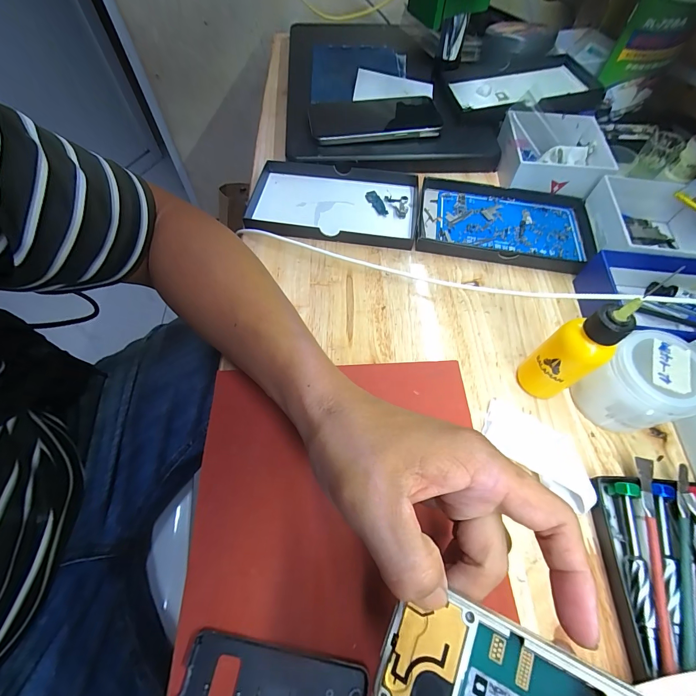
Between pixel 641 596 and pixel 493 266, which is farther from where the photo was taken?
pixel 493 266

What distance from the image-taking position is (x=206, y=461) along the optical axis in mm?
237

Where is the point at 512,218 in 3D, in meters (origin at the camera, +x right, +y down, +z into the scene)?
(0.176, -0.138, 0.363)

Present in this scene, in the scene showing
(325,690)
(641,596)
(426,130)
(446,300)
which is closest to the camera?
(325,690)

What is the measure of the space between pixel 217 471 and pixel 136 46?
1.029m

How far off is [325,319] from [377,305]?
50 mm

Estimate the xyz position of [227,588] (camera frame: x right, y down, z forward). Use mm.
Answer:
(-71, 142, 201)

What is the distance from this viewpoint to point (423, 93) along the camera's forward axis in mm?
444

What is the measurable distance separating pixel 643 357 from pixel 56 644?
1.804 feet

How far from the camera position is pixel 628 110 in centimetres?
46.1

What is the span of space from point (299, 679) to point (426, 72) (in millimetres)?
645

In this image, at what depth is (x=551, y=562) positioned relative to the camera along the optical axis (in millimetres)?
141

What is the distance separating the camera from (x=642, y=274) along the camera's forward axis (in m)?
0.309

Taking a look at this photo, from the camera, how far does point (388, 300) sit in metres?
0.316

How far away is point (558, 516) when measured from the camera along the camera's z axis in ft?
0.453

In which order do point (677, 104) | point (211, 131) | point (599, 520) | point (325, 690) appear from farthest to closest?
1. point (211, 131)
2. point (677, 104)
3. point (599, 520)
4. point (325, 690)

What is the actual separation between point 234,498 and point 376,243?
0.851 feet

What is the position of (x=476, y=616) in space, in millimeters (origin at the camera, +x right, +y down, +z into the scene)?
(50, 105, 132)

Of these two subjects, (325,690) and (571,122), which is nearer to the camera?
(325,690)

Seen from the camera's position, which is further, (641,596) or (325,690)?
(641,596)

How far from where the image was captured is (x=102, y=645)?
13.20 inches

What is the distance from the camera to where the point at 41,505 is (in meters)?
0.288

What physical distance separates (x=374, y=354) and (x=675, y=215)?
365mm
